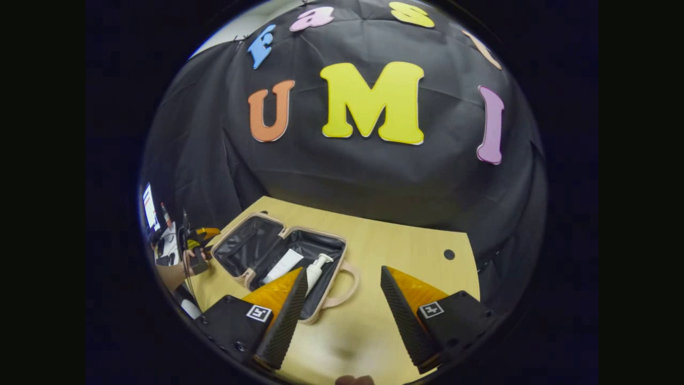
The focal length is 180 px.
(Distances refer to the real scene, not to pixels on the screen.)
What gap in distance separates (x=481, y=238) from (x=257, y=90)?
124.8 centimetres

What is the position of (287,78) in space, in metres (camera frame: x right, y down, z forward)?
(-0.212, -0.595, 0.500)

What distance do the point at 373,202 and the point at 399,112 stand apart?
1.354ft

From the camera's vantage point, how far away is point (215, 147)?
2.080ft

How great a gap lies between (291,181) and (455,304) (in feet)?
2.591

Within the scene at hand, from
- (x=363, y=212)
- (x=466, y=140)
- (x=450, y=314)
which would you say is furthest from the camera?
(x=363, y=212)

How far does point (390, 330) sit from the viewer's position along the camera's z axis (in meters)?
0.324

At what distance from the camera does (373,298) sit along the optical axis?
0.424 m

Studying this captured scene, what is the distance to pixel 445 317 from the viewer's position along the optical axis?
0.187 ft

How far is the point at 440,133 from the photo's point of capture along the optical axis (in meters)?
0.449

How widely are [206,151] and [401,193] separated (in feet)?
3.033

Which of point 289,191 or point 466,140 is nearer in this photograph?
point 466,140

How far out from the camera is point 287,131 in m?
0.644

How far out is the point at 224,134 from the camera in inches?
25.10

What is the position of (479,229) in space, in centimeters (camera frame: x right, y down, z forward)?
(61.8, 10.3, 58.9)

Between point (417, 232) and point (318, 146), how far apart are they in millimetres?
535

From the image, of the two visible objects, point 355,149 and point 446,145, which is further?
point 355,149

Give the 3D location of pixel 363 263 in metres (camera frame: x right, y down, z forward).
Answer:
(0.078, 0.202, 0.539)

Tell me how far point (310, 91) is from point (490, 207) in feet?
2.870

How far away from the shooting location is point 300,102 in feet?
1.829

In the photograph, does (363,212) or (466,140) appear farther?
(363,212)

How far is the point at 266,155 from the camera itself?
71.3cm

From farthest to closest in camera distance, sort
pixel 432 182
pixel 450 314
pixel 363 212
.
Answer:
pixel 363 212, pixel 432 182, pixel 450 314
